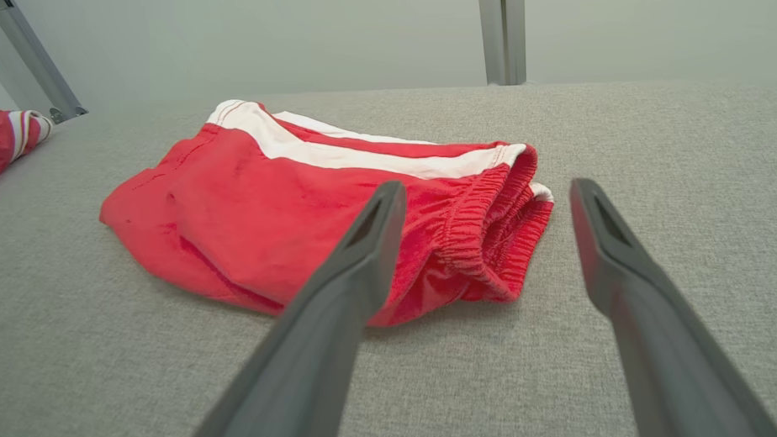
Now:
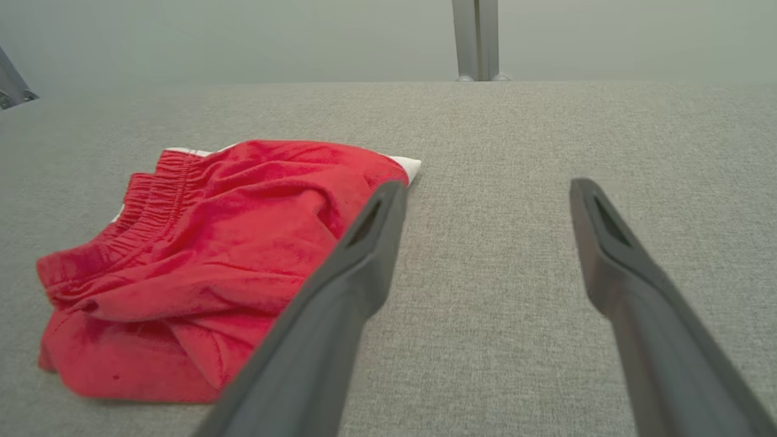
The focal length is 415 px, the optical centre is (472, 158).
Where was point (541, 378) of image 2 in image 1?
[588, 354]
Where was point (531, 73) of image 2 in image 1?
[558, 79]
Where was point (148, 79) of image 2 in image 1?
[191, 94]
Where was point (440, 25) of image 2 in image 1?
[468, 35]
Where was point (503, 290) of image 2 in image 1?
[547, 274]
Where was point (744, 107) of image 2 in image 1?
out of view
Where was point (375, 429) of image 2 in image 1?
[431, 400]
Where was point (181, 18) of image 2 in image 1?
[223, 35]
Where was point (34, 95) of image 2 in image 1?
[84, 110]
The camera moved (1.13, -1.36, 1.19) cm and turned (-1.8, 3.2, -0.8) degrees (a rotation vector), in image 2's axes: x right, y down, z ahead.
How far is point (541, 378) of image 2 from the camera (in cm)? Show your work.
In image 1: (588, 354)
Lens distortion: small
Corrected for the turn = (588, 354) rotated by (1.8, -3.2, 0.8) degrees = (559, 337)
Parallax in y = 337 - 378 = -41 px
Pixels from centre = 337 - 158 = 179 px
Depth = (focal length * move down - pixels from centre * move ahead) / parallax = (415 * (-1.36) - 179 * 1.19) / (-41) = (-564.4 - 213.01) / (-41) = -777.41 / (-41) = 19.0 cm
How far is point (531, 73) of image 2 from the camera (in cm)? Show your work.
In image 1: (558, 79)
Lens distortion: small
Corrected for the turn = (558, 79) rotated by (1.8, -3.2, 0.8) degrees = (536, 67)
Parallax in y = 67 - 73 = -6 px, too small to triangulate
Depth by eye ~ 74.6 cm
